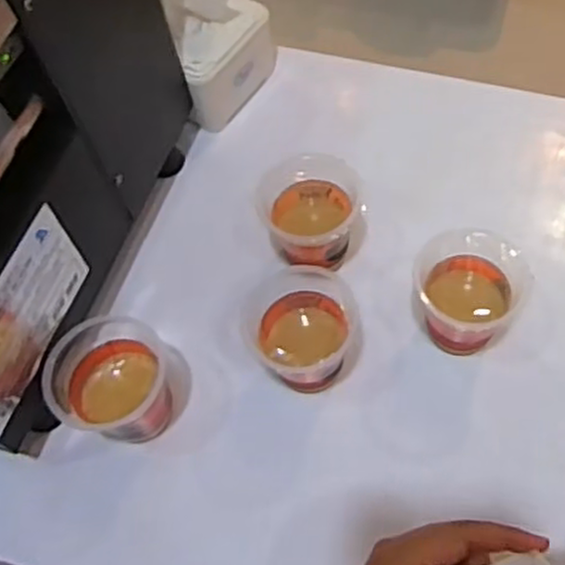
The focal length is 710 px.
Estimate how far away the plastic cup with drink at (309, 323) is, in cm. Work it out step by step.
Edges: (301, 268), (302, 393)
Real size ≈ 10.8 cm
Size in the image = √((302 − 301)² + (393 − 268)²) = 125 px
Distance from the camera = focal length × real size / size in the image = 710 × 10.8 / 125 = 61.3 cm
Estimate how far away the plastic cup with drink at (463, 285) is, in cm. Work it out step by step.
Edges: (470, 230), (470, 355)
Real size ≈ 10.8 cm
Size in the image = 355 − 230 = 125 px
Distance from the camera = focal length × real size / size in the image = 710 × 10.8 / 125 = 61.3 cm
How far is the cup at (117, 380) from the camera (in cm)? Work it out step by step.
Edges: (41, 381), (171, 381)
Real size ≈ 10.7 cm
Size in the image = 171 − 41 = 130 px
Distance from the camera = focal length × real size / size in the image = 710 × 10.7 / 130 = 58.4 cm
